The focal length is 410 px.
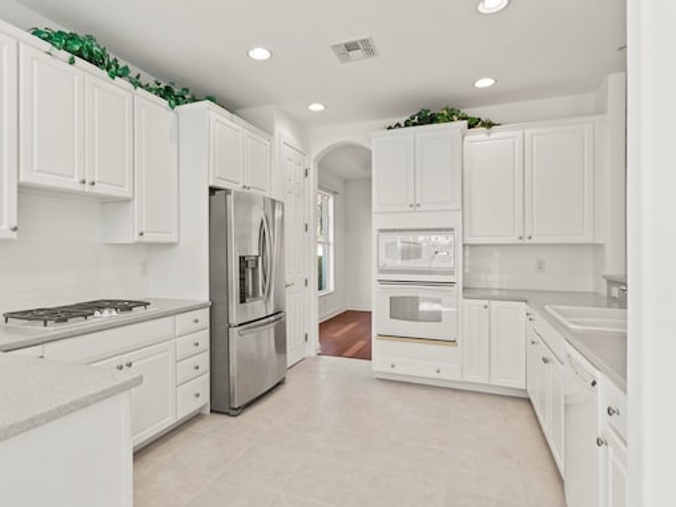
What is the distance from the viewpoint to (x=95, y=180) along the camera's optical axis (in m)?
2.31

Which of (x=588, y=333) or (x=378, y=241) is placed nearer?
(x=588, y=333)

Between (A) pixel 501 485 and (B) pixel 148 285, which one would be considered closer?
(A) pixel 501 485

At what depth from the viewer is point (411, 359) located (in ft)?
12.1

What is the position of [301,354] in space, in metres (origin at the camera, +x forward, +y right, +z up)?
(4.49, -0.42, -1.11)

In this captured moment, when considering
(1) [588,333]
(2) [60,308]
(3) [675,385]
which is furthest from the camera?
(2) [60,308]

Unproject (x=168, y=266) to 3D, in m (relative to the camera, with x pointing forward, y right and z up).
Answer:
(3.09, -1.33, -0.10)

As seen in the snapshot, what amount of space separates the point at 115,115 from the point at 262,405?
7.70ft

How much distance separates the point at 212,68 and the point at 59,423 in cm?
278

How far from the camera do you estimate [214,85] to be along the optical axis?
11.0ft

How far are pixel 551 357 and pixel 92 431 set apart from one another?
226 cm

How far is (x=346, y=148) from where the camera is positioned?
216 inches

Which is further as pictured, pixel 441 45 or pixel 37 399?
pixel 441 45

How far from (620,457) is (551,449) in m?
1.31

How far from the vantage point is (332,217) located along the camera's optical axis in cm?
743

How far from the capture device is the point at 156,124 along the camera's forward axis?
2.80 metres

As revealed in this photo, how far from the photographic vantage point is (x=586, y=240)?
138 inches

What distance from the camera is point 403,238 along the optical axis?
375 centimetres

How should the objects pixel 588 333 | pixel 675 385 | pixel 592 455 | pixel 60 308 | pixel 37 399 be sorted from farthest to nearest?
pixel 60 308 > pixel 588 333 > pixel 592 455 > pixel 37 399 > pixel 675 385

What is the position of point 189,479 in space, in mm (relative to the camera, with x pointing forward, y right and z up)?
(2163, -805, -1217)

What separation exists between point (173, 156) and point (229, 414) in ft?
6.48

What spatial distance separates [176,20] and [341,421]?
2850 mm

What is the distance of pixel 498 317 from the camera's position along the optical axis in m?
3.46
